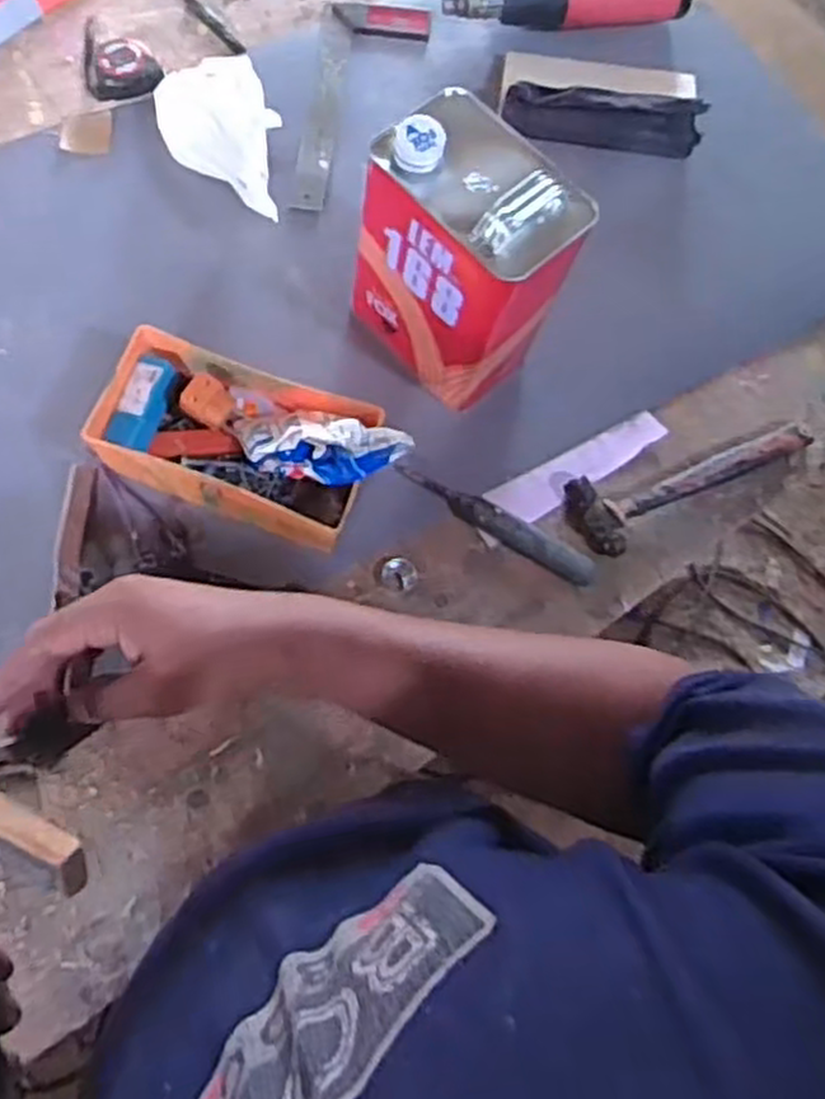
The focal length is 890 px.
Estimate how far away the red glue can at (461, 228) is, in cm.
78.4
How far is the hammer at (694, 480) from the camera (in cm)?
83.5
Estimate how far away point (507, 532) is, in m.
0.80
